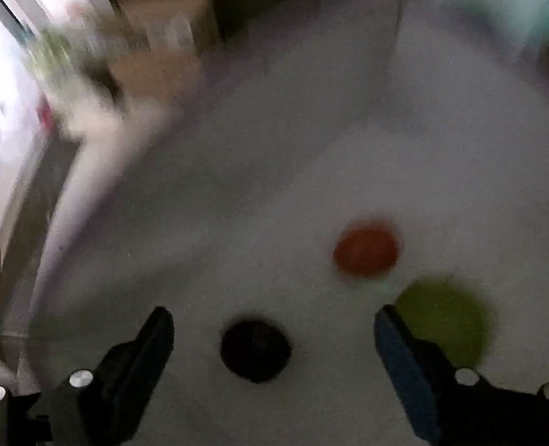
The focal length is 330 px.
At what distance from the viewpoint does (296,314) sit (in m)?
0.213

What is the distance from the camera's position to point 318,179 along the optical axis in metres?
0.240

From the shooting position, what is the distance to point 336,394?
193 mm

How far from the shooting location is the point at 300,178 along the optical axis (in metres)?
0.243

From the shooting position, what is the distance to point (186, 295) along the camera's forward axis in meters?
0.227

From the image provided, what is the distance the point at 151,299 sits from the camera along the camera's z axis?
20.8 cm

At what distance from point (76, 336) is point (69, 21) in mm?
932

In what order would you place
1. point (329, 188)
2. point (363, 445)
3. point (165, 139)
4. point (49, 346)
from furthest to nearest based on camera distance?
point (329, 188) → point (363, 445) → point (165, 139) → point (49, 346)

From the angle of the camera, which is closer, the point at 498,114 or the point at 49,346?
the point at 49,346

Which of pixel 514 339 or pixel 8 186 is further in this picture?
pixel 8 186

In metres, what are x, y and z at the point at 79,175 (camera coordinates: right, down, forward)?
(-0.585, -0.144, 0.857)

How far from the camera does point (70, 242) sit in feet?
0.463

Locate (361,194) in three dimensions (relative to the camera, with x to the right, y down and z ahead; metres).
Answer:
(0.063, -0.021, 0.233)

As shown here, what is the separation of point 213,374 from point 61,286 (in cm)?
11.9

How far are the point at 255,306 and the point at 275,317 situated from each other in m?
0.016

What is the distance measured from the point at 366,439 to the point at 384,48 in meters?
0.270

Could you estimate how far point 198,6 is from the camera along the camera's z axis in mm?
671
